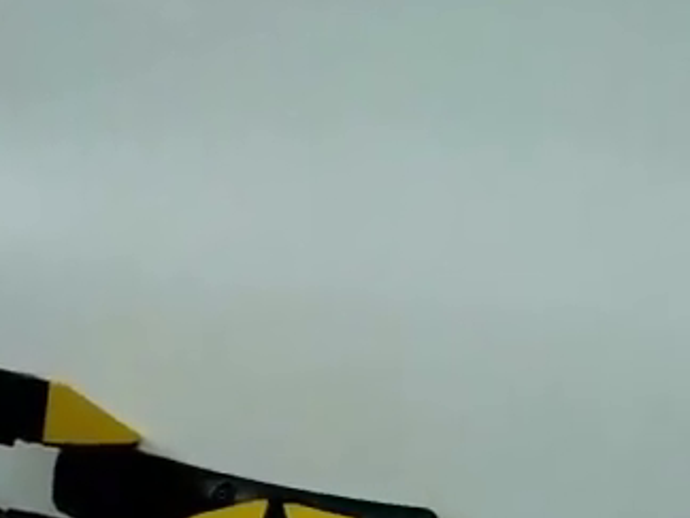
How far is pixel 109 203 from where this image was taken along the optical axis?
0.199 meters

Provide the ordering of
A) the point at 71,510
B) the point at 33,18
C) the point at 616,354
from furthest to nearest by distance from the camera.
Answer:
the point at 33,18 → the point at 71,510 → the point at 616,354

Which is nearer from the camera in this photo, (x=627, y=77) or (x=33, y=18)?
(x=627, y=77)

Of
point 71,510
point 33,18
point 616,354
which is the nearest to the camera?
point 616,354

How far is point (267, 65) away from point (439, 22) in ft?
0.267

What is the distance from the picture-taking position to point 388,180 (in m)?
0.155

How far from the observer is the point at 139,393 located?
158 millimetres

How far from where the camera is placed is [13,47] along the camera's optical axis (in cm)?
35.7

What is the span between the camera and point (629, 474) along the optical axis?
0.329ft

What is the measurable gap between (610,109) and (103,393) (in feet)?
0.752

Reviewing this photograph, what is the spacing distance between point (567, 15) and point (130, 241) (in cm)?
21.8

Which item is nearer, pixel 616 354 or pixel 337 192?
pixel 616 354

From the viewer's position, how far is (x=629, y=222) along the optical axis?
12.4 centimetres

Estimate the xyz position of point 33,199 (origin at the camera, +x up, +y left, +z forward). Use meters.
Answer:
(0.041, 0.191, 0.229)

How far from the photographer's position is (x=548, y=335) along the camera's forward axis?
0.122 meters

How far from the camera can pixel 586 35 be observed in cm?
14.9

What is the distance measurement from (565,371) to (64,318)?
0.210 m

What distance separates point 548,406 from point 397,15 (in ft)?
0.546

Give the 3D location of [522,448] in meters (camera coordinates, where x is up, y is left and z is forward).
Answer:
(-0.052, -0.053, 0.114)

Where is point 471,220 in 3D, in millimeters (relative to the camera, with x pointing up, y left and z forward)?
(13, -41, 141)

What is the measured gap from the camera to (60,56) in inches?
11.37

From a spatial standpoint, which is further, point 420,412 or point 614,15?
point 614,15

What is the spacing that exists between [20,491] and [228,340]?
149 mm
